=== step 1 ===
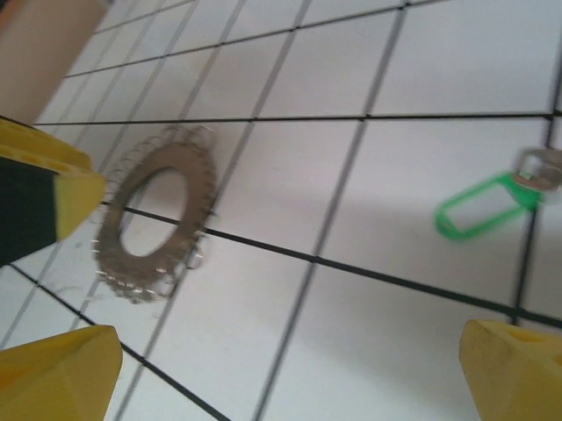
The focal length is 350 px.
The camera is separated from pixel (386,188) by 19.9 centimeters.
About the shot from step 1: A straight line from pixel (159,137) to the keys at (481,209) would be 30.0 centimeters long.
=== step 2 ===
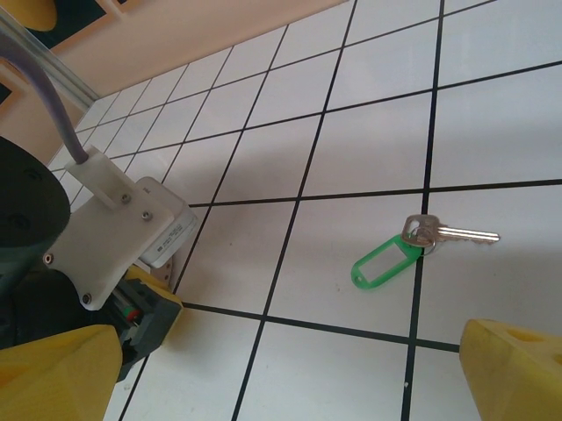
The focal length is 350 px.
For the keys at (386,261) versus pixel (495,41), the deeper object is pixel (495,41).
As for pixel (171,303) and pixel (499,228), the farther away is pixel (171,303).
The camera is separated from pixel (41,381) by 6.6 centimeters.
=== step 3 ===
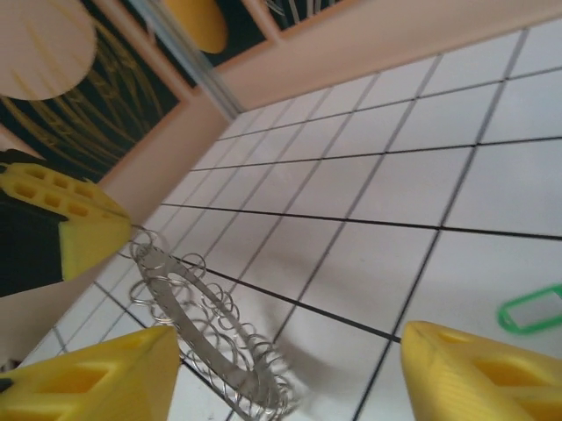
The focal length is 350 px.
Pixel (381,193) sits 35.5 centimeters from the camera.
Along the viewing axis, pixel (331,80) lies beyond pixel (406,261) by 39.9 centimeters.
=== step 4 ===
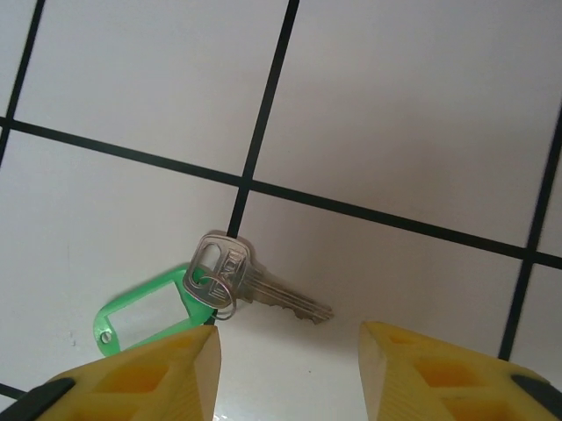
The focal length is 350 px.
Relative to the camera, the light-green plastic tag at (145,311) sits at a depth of 12.7 centimeters.
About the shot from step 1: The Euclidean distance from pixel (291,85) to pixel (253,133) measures 5.0 centimeters.
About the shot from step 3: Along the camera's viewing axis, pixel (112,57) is 73.9 centimeters out.
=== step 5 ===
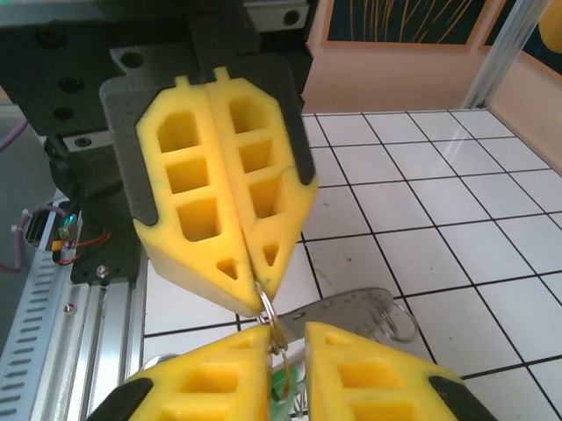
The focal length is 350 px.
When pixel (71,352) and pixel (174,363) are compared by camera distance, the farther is pixel (71,352).
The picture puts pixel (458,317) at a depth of 40.6 centimeters.
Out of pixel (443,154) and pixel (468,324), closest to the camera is pixel (468,324).
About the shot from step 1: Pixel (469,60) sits 20.6 centimeters from the camera.
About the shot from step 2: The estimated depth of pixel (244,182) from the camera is 33.5 centimeters.
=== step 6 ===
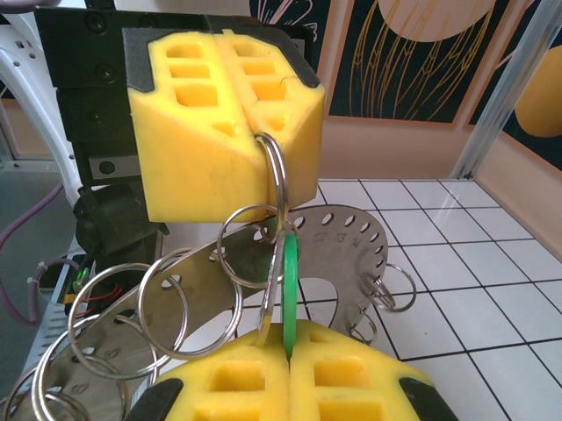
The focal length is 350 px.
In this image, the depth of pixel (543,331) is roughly 49.9 centimeters.
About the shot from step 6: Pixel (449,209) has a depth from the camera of 71.5 centimeters.
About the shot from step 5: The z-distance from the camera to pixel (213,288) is 9.2 centimeters.
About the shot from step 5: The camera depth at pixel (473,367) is 36.7 centimeters.
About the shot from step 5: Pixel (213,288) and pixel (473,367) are 38.2 centimeters apart.
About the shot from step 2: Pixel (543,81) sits 23.3 centimeters from the camera.
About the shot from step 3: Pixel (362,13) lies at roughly 54.0 centimeters from the camera.
